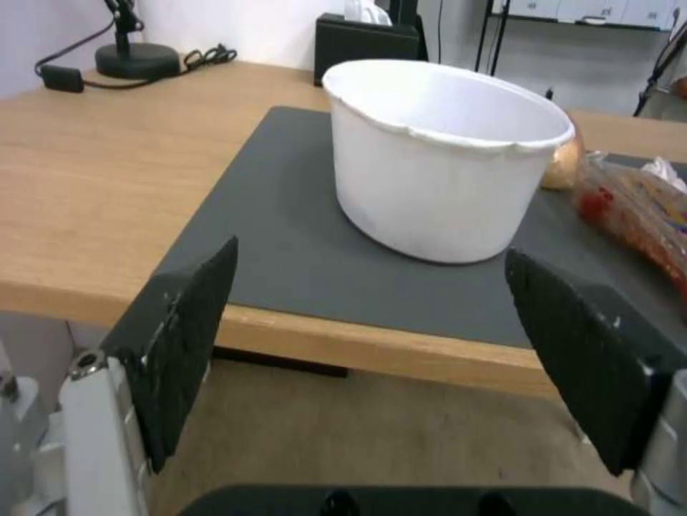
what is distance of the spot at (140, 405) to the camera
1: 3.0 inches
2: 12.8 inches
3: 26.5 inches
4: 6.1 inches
1: 3.0 inches
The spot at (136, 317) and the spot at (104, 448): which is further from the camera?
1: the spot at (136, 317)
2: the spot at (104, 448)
1: the spot at (136, 317)
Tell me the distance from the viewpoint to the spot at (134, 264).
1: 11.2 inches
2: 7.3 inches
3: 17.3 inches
1: 11.2 inches
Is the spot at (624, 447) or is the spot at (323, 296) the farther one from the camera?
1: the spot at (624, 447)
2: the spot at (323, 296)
2: the spot at (323, 296)
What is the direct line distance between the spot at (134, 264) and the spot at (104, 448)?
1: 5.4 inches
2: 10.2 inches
2: 10.2 inches
